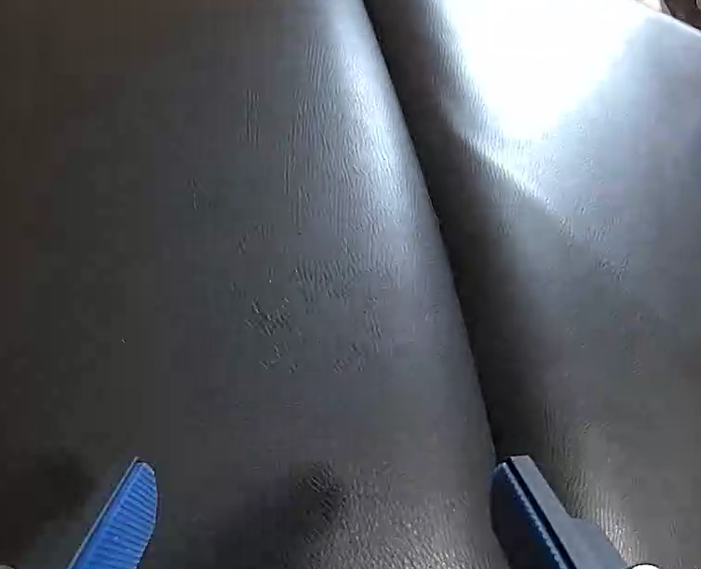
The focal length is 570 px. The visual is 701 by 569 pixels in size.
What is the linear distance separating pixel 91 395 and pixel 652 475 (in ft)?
0.713

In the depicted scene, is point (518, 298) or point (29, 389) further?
point (518, 298)

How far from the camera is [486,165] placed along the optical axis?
260mm

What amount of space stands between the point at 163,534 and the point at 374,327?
10.1 cm

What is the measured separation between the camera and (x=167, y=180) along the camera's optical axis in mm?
209

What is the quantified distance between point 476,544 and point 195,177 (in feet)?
0.553

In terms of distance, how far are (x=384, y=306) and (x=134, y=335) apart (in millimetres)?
89

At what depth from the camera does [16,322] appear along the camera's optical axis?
16.7 centimetres

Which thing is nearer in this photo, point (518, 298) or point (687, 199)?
point (518, 298)

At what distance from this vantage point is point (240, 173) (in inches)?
8.64

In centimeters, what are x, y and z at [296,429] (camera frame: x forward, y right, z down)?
(17.8, -1.7, 4.6)

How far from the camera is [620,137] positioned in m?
0.311

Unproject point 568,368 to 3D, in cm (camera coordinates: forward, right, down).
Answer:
(21.9, 8.9, 3.3)

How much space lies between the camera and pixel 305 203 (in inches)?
8.69

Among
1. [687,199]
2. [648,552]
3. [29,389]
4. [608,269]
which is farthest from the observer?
[687,199]

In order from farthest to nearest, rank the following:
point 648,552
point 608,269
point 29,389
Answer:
point 608,269, point 648,552, point 29,389

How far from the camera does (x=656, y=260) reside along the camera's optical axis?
0.268 meters

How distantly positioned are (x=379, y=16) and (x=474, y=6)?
0.250ft

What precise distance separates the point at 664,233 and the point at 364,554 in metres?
0.234

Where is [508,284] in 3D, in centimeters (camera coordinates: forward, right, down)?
(23.1, 6.6, 0.0)

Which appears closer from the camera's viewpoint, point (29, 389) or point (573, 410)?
point (29, 389)

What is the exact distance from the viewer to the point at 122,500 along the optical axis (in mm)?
97

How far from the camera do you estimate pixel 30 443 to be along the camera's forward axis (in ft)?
0.495
